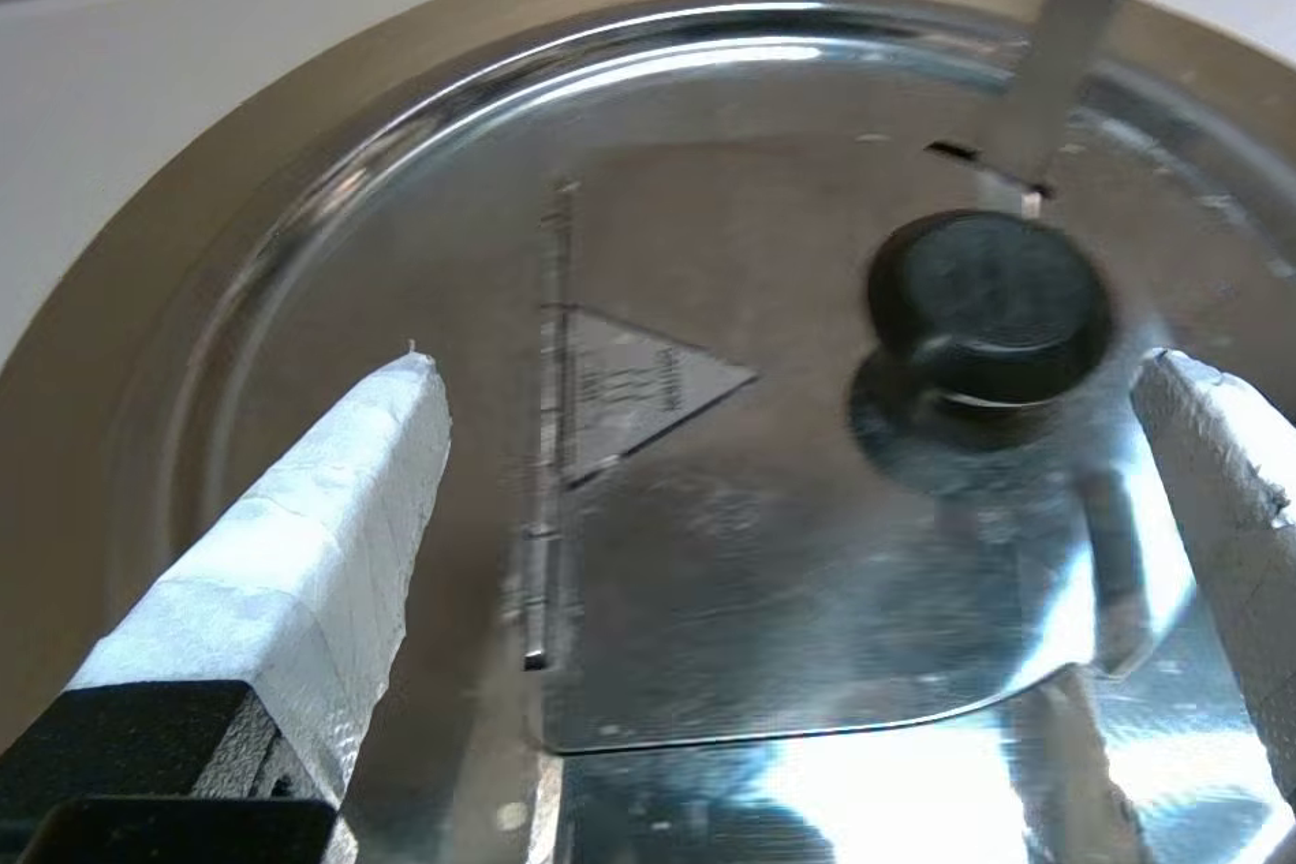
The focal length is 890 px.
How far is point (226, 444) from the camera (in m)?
0.158
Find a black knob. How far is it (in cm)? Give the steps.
Pixel: (985, 292)
Edges: (870, 308), (1108, 308)
Size in the image = 1108 − 870 = 238 px
Real size ≈ 3.9 cm
Depth = focal length × real size ÷ size in the image = 890 × 3.9 ÷ 238 = 14.6 cm
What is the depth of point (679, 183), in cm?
19.7
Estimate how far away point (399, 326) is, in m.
0.175
